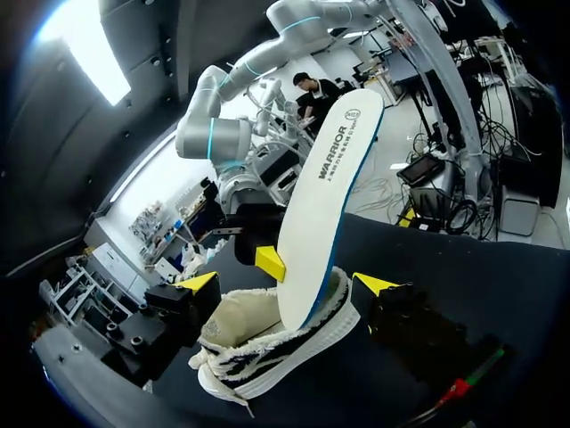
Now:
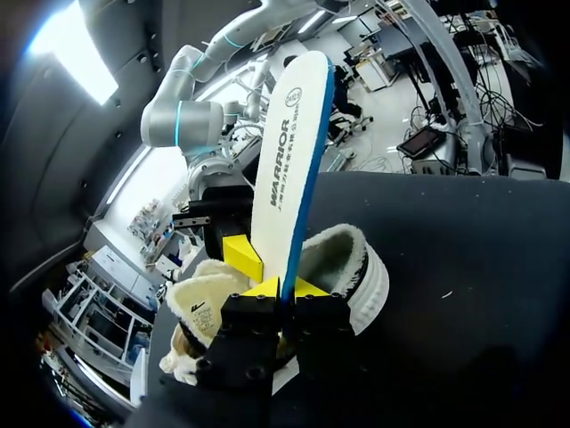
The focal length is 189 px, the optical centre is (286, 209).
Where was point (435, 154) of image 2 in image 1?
[432, 183]
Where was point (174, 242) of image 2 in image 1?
[175, 247]
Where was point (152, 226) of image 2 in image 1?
[154, 227]
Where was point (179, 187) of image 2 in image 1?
[183, 192]
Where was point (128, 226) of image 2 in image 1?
[130, 225]
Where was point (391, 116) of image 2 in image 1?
[395, 136]
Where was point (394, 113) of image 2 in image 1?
[399, 133]
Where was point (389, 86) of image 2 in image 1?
[396, 105]
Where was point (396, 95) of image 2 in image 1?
[402, 115]
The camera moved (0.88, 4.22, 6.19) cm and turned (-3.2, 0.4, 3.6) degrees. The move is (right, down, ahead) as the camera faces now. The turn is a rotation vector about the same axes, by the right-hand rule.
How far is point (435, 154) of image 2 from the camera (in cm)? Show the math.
Match in image 1: (432, 183)
Lens distortion: too large to triangulate
Estimated depth ≈ 66.2 cm
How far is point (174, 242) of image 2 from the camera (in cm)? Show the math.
Match in image 1: (175, 247)
Lens distortion: too large to triangulate
Estimated depth ≈ 382.0 cm
